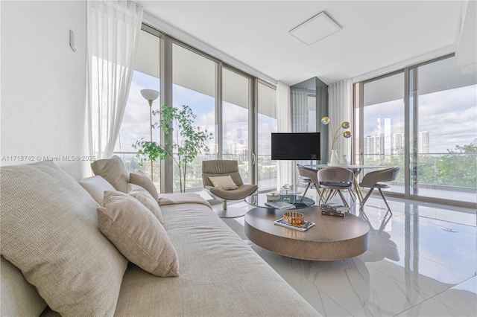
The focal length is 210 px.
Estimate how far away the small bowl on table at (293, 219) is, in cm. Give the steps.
Endpoints: (283, 219), (304, 219)
Real size ≈ 18.6 cm
Apparent size = 304 - 283 = 21 px
Depth = focal length * real size / apparent size = 210 * 18.6 / 21 = 186.0 cm
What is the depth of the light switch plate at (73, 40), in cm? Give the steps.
Endpoints: (71, 29), (73, 52)
Real size ≈ 19.9 cm
Apparent size = sqrt((73 - 71)^2 + (52 - 29)^2) = 23 px
Depth = focal length * real size / apparent size = 210 * 19.9 / 23 = 181.7 cm
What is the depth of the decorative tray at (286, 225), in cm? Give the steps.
Endpoints: (273, 222), (312, 227)
Real size ≈ 33.7 cm
Apparent size = sqrt((312 - 273)^2 + (227 - 222)^2) = 39 px
Depth = focal length * real size / apparent size = 210 * 33.7 / 39 = 181.5 cm
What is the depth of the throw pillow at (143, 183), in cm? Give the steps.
Endpoints: (129, 173), (158, 194)
Real size ≈ 31.7 cm
Apparent size = sqrt((158 - 129)^2 + (194 - 173)^2) = 36 px
Depth = focal length * real size / apparent size = 210 * 31.7 / 36 = 184.9 cm
